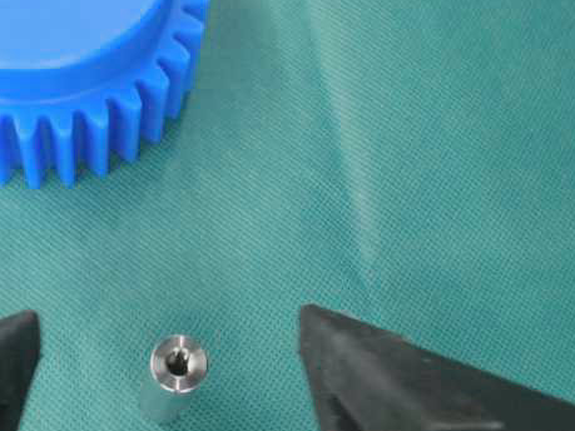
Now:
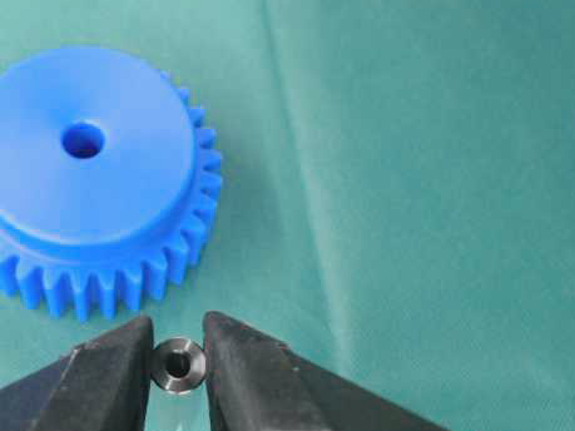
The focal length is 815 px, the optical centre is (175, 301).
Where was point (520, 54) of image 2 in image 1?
out of view
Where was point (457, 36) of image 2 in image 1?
out of view
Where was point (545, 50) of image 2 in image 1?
out of view
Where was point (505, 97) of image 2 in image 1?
out of view
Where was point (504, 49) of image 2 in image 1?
out of view
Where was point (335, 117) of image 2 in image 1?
out of view
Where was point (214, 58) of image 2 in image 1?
out of view
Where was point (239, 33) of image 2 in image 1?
out of view
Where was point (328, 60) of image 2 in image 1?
out of view
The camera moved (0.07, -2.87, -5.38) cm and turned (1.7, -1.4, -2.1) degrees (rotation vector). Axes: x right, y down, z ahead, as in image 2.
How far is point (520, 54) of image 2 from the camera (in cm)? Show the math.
Same point in image 1: out of view, so can't triangulate
Estimated depth ≈ 30.1 cm
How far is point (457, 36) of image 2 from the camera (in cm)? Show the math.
Same point in image 1: out of view, so can't triangulate
Estimated depth ≈ 30.3 cm
